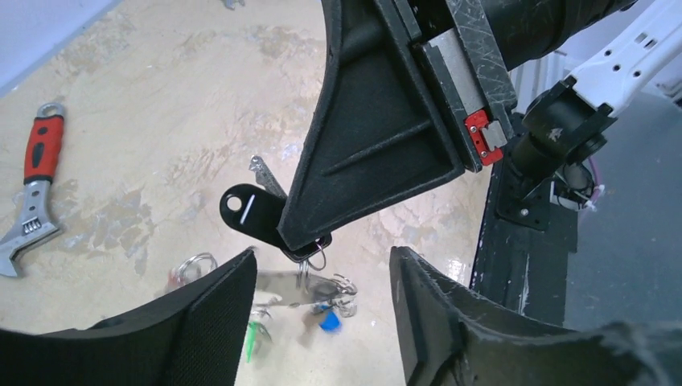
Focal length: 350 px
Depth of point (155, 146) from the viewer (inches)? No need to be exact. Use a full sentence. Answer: Point (155, 146) is at a depth of 19 in.
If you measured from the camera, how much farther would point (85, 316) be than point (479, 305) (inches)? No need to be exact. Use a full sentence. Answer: Compared with point (479, 305), point (85, 316) is farther from the lens by 11 in.
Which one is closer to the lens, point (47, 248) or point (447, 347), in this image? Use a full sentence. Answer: The nearer to the camera, of point (47, 248) and point (447, 347), is point (447, 347).
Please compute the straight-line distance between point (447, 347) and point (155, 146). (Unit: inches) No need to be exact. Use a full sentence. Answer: The segment joining point (447, 347) and point (155, 146) has a length of 20 in.
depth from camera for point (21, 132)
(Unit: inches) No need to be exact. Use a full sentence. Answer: Seen from the camera, point (21, 132) lies at a depth of 18 in.
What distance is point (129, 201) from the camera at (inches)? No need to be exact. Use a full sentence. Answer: Along the camera's viewing axis, point (129, 201) is 17 in out.
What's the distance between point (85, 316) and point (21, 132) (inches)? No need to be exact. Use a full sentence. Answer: The distance separating point (85, 316) and point (21, 132) is roughly 12 in.
